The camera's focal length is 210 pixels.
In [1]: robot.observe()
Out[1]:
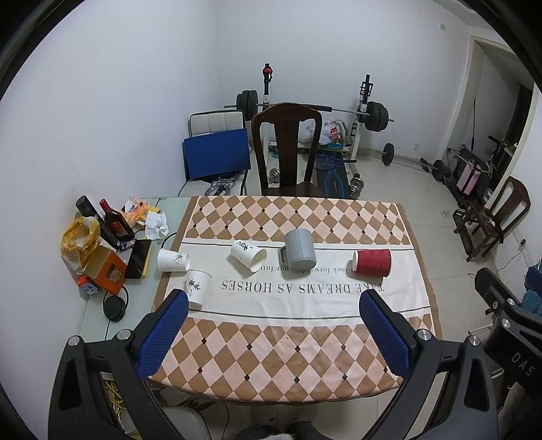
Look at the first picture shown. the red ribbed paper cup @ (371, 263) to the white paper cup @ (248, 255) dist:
35.3 cm.
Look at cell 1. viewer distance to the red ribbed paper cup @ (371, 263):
54.3 cm.
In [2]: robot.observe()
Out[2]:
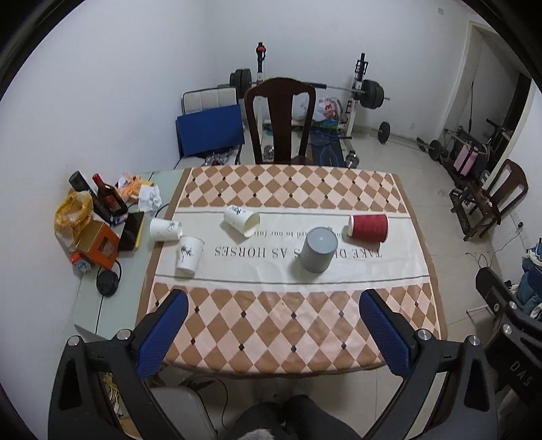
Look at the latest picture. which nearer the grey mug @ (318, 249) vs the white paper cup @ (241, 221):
The grey mug.
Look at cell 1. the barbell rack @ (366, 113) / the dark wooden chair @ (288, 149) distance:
120.8 cm.
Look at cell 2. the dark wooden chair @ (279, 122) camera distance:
111.6 cm.
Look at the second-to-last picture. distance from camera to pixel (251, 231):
69.9 cm.
